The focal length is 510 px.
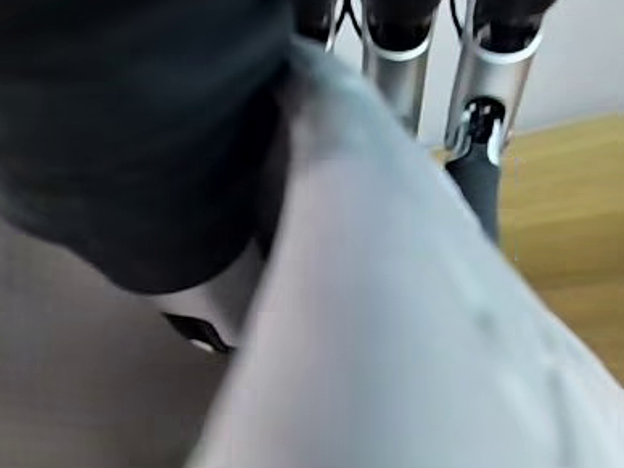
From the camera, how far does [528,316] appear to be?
66 mm

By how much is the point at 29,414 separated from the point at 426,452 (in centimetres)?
8.8

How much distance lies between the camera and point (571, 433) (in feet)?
0.20

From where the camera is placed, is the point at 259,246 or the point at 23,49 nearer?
the point at 23,49

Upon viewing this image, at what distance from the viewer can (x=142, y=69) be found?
4.3 cm

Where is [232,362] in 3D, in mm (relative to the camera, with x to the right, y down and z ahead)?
(-14, 23, 87)

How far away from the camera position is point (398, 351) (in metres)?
0.05

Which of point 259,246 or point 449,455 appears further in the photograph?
point 259,246

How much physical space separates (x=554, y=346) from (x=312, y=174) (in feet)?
0.13

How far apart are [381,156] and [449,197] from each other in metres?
0.01

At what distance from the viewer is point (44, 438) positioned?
97 mm

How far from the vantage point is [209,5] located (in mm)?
42

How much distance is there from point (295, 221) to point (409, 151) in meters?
0.02

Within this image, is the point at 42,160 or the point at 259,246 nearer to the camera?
the point at 42,160

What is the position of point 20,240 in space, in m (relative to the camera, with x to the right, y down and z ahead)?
(-0.054, 0.001, 0.091)

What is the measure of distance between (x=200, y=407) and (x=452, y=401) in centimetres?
5.1

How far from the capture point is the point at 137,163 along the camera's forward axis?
0.163ft

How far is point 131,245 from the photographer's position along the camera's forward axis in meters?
0.06

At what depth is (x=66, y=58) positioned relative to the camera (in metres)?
0.04

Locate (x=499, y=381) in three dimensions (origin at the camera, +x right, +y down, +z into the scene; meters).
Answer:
(0.021, 0.017, 0.057)
